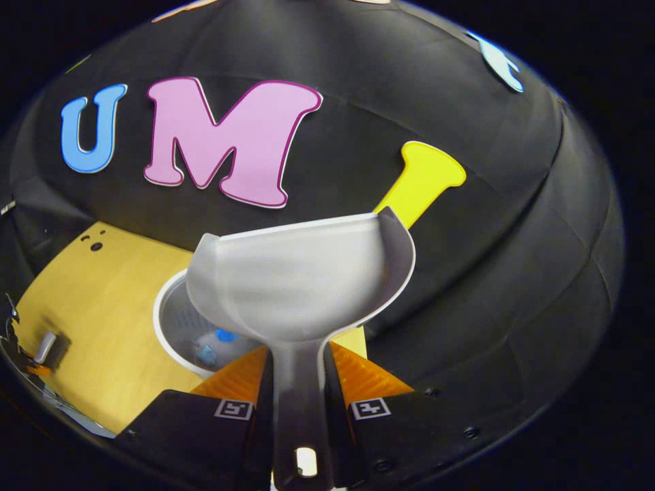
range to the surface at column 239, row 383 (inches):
3.1
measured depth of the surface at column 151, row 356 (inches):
12.6
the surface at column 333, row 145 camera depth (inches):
13.5
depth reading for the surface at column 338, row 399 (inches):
2.8
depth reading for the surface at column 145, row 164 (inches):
12.9
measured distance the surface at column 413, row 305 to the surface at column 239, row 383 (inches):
27.4
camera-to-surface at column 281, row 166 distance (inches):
14.6
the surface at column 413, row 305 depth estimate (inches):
26.4
